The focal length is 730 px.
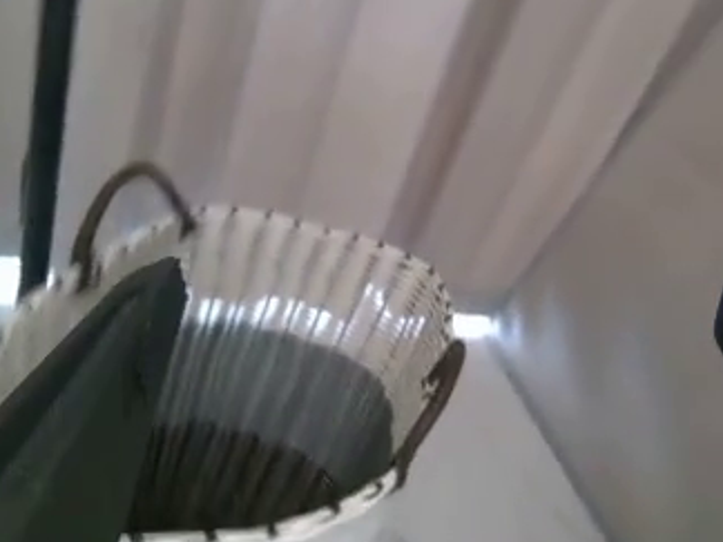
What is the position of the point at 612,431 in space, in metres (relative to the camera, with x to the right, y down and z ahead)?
(0.446, 0.285, 1.247)

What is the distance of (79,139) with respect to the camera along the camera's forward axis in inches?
40.56

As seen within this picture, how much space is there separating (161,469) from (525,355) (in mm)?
814

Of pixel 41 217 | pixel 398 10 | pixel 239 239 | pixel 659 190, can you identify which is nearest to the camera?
pixel 41 217

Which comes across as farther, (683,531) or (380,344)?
(683,531)

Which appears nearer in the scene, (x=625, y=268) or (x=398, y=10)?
(x=398, y=10)

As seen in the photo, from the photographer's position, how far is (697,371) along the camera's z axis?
113.7cm

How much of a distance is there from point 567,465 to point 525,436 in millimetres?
93

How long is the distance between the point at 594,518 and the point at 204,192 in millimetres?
861

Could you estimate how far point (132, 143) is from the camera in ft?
3.446

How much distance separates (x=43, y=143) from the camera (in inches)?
23.28

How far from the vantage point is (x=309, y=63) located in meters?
1.017

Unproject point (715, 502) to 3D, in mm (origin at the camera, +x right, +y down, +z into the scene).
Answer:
(545, 357, 1066)

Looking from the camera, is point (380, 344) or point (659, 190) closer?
point (380, 344)

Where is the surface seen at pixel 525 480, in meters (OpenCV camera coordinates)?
(0.291, 0.370, 1.247)

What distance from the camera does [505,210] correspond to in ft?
4.369

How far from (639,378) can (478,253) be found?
37.2 centimetres

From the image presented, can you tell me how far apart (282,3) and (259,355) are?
461 mm

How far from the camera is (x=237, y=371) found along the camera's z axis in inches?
34.88

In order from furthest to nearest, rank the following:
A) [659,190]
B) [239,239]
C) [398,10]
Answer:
[659,190] → [398,10] → [239,239]

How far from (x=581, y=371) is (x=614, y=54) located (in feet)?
1.860

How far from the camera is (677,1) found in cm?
116.8

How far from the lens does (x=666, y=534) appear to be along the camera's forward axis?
44.23 inches
